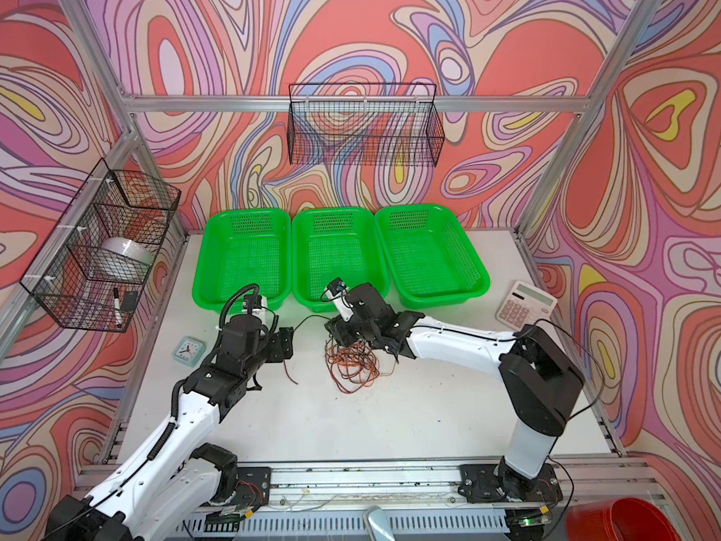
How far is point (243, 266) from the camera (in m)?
1.126
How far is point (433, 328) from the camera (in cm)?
61.0
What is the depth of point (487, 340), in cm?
53.3
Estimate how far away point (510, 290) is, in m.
1.058
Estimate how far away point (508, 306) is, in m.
1.029
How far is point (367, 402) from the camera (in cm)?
86.5
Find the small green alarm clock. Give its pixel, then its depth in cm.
(188, 350), 91.9 cm
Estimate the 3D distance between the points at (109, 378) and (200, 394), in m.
0.477
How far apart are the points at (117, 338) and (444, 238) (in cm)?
99.5
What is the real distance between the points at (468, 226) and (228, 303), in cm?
97.8
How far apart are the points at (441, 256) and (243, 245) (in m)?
0.657
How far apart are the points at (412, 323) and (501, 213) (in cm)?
80.6
